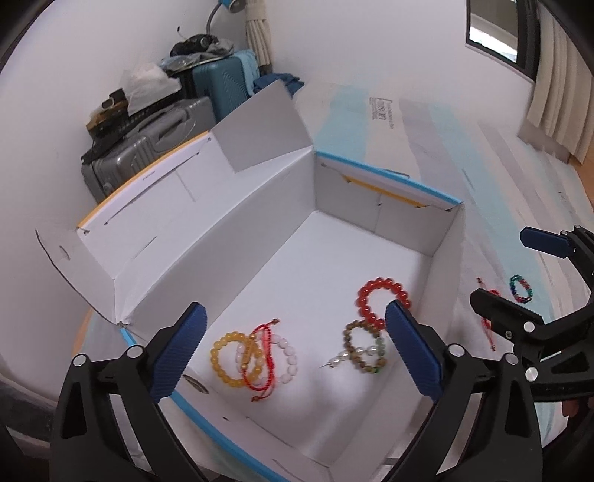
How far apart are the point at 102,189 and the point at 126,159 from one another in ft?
0.45

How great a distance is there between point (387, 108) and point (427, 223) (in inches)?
28.66

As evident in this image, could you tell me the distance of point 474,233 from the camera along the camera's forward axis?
358 mm

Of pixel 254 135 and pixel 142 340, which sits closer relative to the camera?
pixel 142 340

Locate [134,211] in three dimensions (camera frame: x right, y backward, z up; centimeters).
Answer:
(-28.5, -33.2, 5.7)

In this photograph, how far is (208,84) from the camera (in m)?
0.61

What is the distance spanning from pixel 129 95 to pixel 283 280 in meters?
0.65

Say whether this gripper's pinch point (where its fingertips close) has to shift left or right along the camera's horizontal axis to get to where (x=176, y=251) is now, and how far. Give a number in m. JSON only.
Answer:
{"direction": "left", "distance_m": 0.114}

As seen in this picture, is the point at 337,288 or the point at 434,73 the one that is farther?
the point at 434,73

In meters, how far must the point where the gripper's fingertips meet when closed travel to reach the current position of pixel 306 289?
0.17

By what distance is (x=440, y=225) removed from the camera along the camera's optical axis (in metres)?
0.27

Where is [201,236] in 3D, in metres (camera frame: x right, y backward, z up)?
(-0.092, -0.211, 0.007)

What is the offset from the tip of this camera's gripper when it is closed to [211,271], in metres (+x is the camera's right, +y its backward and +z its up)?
(-0.092, -0.109, 0.004)

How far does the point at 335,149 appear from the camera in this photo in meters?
0.58

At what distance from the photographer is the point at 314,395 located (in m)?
0.21

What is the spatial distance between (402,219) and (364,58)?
0.96m

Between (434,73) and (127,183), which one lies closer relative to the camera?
(127,183)

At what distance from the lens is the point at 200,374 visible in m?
0.23

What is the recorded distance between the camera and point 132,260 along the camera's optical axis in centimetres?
33.0

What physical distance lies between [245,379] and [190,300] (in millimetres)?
104

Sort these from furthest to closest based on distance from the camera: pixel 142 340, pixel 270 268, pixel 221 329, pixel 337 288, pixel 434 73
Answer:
pixel 434 73 > pixel 270 268 > pixel 337 288 > pixel 221 329 > pixel 142 340

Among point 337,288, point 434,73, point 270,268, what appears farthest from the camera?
point 434,73

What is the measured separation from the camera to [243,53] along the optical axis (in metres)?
0.71

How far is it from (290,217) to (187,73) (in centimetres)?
71.1

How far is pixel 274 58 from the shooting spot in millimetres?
856

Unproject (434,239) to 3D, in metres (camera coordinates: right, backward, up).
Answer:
(0.206, -0.292, 0.005)

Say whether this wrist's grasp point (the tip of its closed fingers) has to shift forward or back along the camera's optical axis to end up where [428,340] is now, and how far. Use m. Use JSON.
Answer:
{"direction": "back", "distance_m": 0.059}
